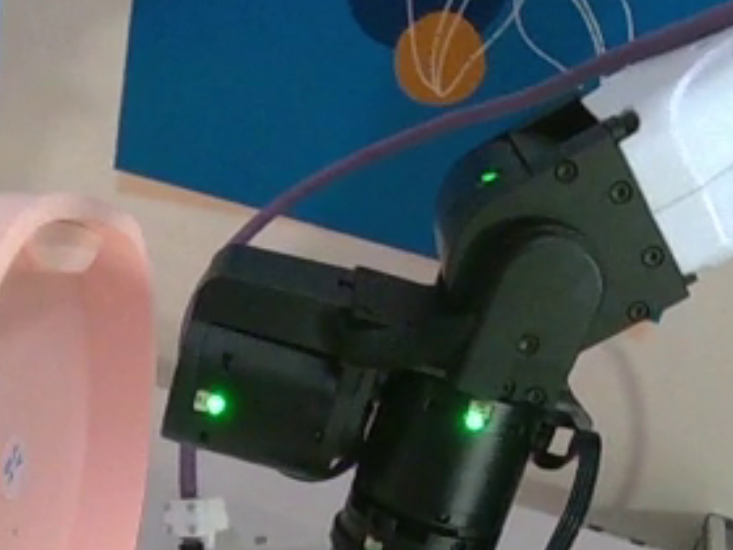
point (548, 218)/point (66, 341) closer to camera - Point (66, 341)
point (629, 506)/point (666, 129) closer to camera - Point (666, 129)
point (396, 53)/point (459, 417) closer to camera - Point (459, 417)
